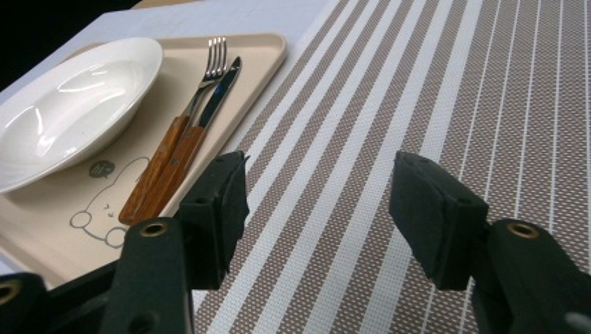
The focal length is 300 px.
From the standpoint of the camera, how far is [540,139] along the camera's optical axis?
15.9cm

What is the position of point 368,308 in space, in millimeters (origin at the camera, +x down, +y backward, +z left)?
(63, -133, -33)

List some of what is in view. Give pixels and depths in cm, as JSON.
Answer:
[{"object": "striped placemat", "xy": [418, 105], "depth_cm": 19.8}, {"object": "beige tray", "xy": [265, 48], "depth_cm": 29.8}, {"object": "white plate", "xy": [70, 105], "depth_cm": 34.0}, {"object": "fork", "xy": [183, 125], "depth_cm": 24.6}, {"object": "knife", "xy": [201, 131], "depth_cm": 23.6}]

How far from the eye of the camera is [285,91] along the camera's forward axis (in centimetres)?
25.1

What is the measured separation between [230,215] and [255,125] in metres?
0.156

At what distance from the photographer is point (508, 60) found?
0.199 meters

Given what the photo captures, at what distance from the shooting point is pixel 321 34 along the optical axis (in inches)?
11.48

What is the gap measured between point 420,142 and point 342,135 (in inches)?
1.92

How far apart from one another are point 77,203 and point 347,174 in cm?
21.3

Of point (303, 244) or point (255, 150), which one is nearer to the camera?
point (303, 244)

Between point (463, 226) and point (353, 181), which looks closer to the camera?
point (463, 226)

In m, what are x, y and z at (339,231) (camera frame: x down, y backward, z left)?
(0.034, -0.160, -0.023)

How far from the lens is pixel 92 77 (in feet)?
1.111

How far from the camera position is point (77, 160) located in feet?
0.847

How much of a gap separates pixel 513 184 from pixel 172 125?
232 millimetres

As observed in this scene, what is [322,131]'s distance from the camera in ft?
0.685

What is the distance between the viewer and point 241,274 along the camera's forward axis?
16.1 centimetres

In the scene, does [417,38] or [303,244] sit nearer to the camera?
[303,244]
